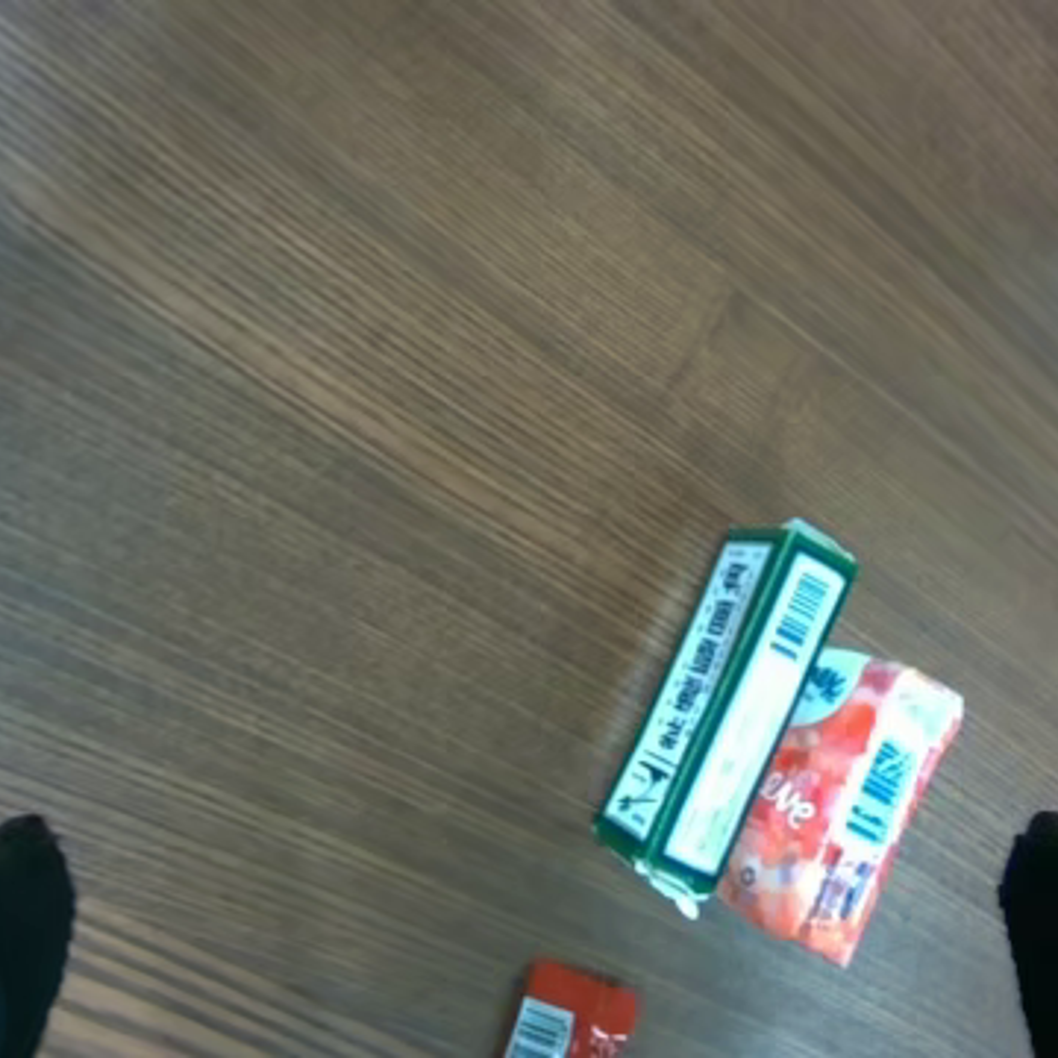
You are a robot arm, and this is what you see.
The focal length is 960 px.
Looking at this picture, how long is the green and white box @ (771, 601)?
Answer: I'd put the green and white box @ (771, 601) at 9.7 centimetres.
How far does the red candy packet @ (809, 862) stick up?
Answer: Its top is 5.5 centimetres up.
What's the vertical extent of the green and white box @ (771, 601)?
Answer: It's 3.6 centimetres tall.
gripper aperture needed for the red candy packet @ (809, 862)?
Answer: About 3.5 centimetres across.
